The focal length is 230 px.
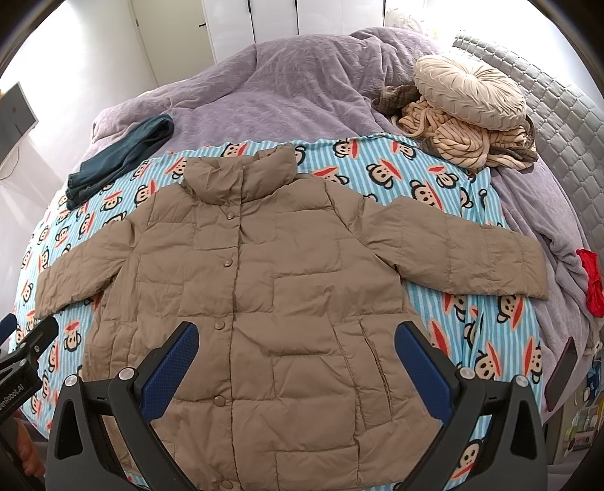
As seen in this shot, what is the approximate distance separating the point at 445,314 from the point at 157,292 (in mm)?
471

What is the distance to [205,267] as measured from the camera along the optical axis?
1.149ft

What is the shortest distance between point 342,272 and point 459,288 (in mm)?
209

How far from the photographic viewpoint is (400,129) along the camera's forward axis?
1.777 ft

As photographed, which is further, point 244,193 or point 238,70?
point 238,70

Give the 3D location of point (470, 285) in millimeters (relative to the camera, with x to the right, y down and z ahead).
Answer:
(293, 47, 307)

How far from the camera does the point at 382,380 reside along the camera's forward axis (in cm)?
24.5

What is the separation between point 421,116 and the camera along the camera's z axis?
20.04 inches

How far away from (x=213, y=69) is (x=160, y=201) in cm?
77.3

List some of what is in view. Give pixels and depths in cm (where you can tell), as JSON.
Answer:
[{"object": "phone", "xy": [563, 372]}, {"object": "round beige cushion", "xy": [470, 96]}, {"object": "knitted throw", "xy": [453, 140], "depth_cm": 43.0}]

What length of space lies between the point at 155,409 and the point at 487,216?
578 millimetres

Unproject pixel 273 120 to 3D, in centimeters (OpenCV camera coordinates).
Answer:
(-6.8, -40.6, 60.0)

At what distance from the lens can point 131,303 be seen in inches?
12.39

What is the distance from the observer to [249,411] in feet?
0.764

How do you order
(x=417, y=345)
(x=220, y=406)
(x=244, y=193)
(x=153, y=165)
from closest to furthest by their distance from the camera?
1. (x=417, y=345)
2. (x=220, y=406)
3. (x=244, y=193)
4. (x=153, y=165)

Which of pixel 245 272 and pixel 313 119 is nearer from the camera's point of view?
pixel 245 272

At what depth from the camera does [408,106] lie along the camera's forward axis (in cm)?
55.0

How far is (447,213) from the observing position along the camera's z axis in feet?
1.250
